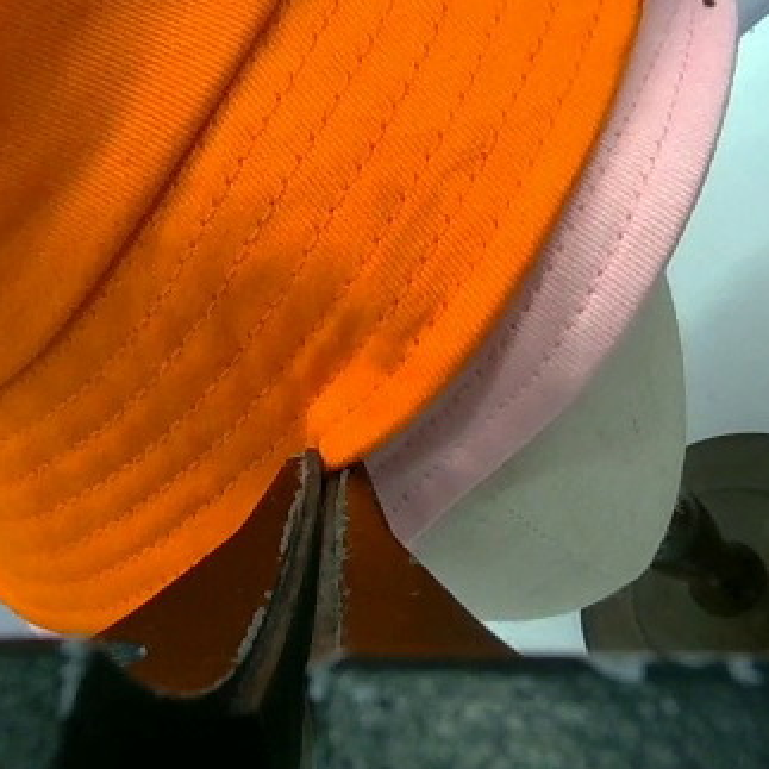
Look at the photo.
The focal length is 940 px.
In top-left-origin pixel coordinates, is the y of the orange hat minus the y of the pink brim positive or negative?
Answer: Negative.
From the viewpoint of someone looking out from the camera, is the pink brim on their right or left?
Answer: Right.
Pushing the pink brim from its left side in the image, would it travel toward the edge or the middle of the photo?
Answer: The edge.
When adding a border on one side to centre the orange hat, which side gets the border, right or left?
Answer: Left.
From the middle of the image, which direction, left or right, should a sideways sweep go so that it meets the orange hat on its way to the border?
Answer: Left.
